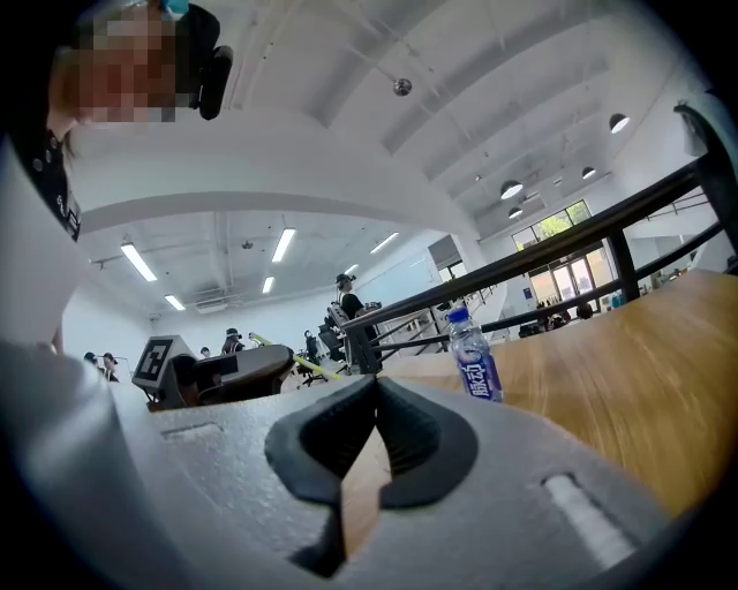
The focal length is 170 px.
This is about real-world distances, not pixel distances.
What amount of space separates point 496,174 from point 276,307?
771.8 centimetres

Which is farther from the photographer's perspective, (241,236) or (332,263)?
(332,263)

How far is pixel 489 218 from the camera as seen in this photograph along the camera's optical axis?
4901mm

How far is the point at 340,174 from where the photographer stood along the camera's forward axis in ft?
6.00

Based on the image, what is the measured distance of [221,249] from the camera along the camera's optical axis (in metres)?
3.15

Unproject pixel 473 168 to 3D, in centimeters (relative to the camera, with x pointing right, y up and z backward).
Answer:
(252.7, 305.8, -345.1)

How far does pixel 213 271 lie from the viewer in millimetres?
3679

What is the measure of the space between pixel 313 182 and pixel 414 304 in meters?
1.58

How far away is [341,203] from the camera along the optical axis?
1.75 meters

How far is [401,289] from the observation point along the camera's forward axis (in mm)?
5152

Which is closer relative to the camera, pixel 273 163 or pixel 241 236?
pixel 273 163

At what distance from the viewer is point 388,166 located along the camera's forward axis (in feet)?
8.63

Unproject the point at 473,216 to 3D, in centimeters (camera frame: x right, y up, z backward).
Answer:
(349.5, 259.9, -524.1)

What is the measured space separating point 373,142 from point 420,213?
5.246 feet

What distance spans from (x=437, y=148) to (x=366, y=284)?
4.28m

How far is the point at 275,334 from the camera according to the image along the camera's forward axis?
16.501ft

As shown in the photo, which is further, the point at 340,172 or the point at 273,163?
the point at 340,172

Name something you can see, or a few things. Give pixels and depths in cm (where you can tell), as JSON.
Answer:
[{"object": "straw", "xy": [317, 369]}, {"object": "bottle", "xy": [474, 356], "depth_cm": 26.9}]
